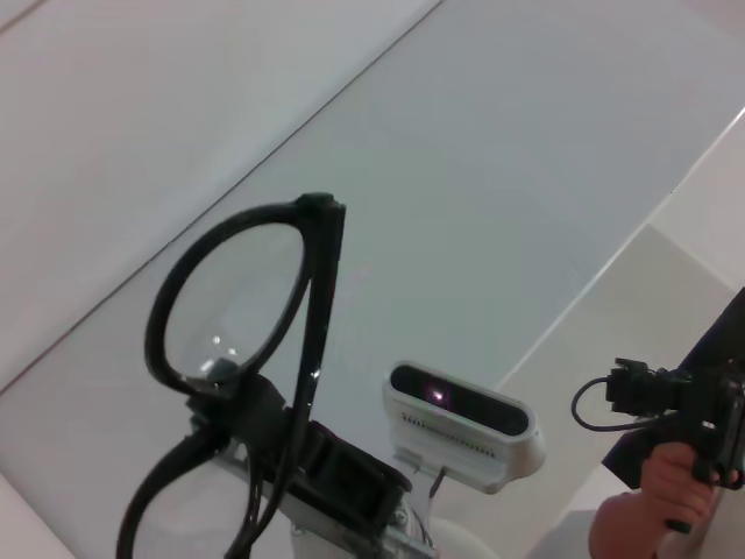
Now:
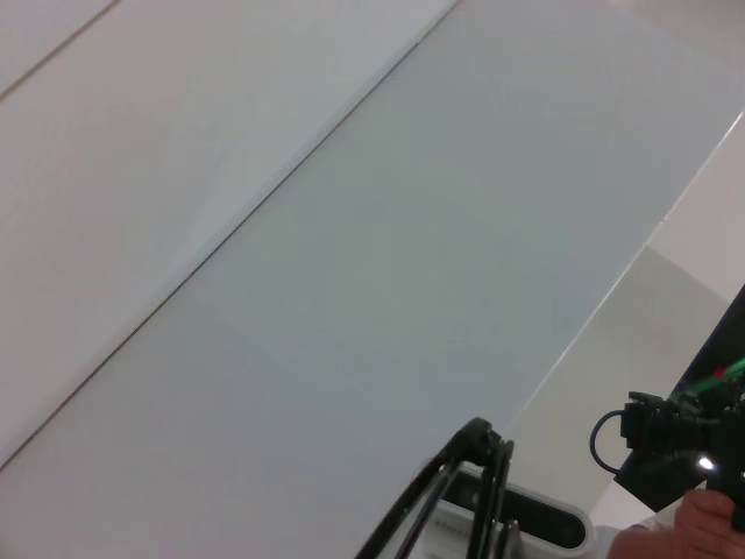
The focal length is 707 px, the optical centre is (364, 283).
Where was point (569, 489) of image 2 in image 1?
[558, 465]
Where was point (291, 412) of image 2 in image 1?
[287, 351]
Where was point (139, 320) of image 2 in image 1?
[145, 252]
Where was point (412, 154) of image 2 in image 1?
[424, 110]
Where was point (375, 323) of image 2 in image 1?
[375, 272]
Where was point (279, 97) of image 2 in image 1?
[296, 39]
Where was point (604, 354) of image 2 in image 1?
[604, 336]
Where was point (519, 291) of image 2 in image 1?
[518, 251]
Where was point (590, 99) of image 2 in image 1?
[605, 68]
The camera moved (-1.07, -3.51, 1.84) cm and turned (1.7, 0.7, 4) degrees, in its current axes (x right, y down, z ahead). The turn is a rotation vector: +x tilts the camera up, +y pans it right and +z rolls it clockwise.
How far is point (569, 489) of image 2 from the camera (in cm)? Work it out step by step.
Same point in image 1: (558, 465)
Lens distortion: small
Without the rotation = (558, 465) rotated by (-1.7, -0.7, -4) degrees = (563, 473)
Disparity in y = 473 - 489 = -16 px
Pixels from centre = 473 - 283 = 190 px
Depth = (focal length * move down - pixels from centre * move ahead) / disparity = (707 * (-3.51) - 190 * 1.84) / (-16) = (-2481.57 - 349.6) / (-16) = -2831.17 / (-16) = 176.9 cm
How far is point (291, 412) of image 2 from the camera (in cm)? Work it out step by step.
Same point in image 1: (287, 351)
Lens distortion: small
Without the rotation = (287, 351) rotated by (-1.7, -0.7, -4) degrees = (284, 378)
Disparity in y = 378 - 412 = -34 px
Pixels from centre = 378 - 283 = 95 px
Depth = (focal length * move down - pixels from centre * move ahead) / disparity = (707 * (-3.51) - 95 * 1.84) / (-34) = (-2481.57 - 174.8) / (-34) = -2656.37 / (-34) = 78.1 cm
